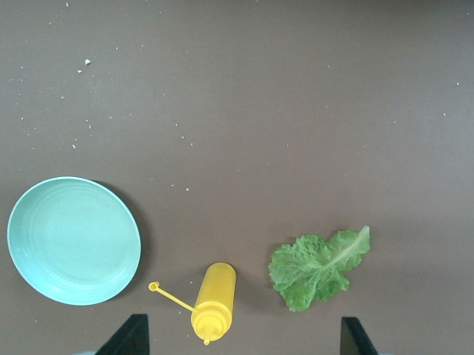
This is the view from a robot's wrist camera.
In the picture, is moving to the mint green plate at (74, 241) from the centre a move towards or away from the left edge?

towards

Rotate the picture so its left edge becomes the top. Is the yellow squeeze bottle at (211, 318) now above or below the green lettuce leaf at (307, 267)?

above

For someone standing opposite the camera and facing it, is the yellow squeeze bottle at (211, 318) to their left or right of the green lettuce leaf at (307, 267)?

right

